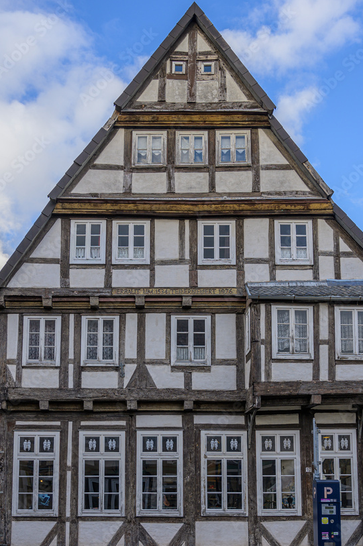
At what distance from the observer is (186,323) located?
1877 centimetres

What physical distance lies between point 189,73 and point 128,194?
3912 millimetres

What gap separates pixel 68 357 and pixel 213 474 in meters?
4.91

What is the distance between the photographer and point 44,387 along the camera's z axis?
18417 millimetres

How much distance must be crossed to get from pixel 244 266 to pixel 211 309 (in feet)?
4.87

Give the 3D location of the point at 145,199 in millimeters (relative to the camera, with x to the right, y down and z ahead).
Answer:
(-962, -1986, 18984)

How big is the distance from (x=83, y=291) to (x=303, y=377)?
243 inches

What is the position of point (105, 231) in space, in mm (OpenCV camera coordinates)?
(-2076, -1147, 19198)

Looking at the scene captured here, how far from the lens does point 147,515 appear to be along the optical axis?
17825 millimetres

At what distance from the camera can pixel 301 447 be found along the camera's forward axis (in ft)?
59.6

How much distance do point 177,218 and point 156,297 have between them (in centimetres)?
230

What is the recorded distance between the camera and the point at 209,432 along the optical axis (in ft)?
60.1

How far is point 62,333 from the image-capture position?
1869 centimetres

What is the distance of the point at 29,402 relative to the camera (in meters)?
18.4

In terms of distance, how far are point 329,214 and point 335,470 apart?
6.82 meters

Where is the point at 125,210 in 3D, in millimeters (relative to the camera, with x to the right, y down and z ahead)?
(-1533, -1687, 19086)

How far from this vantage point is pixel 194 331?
18746mm

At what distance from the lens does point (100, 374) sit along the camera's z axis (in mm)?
18470
